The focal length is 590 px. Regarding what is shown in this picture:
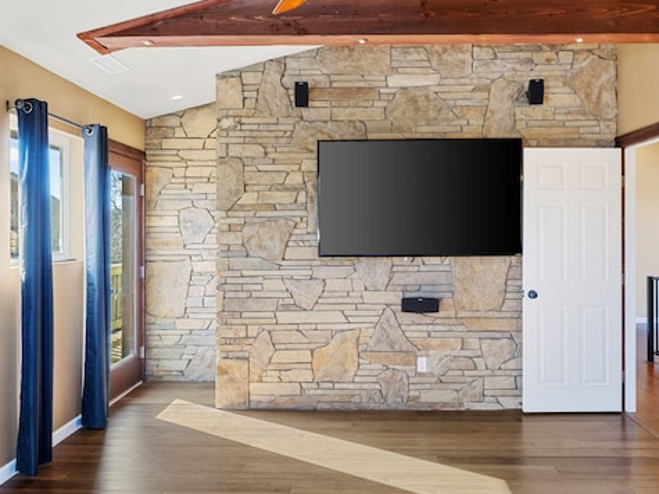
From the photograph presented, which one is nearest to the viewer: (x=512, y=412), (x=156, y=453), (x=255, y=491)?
(x=255, y=491)

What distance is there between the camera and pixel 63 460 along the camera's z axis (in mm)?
3662

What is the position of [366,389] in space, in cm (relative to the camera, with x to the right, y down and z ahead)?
(30, 113, 469)

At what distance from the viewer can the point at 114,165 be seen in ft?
16.4

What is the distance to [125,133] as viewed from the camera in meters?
5.20

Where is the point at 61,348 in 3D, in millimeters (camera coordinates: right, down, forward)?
(-1830, 698, 4066)

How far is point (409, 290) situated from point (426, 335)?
1.24ft

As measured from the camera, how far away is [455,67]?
4667mm

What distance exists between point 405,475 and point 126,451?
1788 mm

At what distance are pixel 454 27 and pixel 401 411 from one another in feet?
9.31

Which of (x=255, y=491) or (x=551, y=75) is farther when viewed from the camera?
(x=551, y=75)

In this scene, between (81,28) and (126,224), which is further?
(126,224)

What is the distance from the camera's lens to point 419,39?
3.41 meters

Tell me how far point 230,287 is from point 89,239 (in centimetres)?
111

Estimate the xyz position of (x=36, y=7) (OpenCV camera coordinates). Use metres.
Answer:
(-1.48, -1.21, 3.05)

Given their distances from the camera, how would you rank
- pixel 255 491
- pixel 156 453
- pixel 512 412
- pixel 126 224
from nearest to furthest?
1. pixel 255 491
2. pixel 156 453
3. pixel 512 412
4. pixel 126 224

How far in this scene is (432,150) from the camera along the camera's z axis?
4.57 meters

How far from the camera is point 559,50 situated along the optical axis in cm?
466

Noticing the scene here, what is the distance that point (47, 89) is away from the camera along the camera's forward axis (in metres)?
3.90

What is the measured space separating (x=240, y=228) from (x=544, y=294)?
2429 mm

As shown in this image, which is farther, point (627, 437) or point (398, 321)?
point (398, 321)

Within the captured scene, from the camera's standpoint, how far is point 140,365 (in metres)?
5.56

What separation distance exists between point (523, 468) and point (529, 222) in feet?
6.21
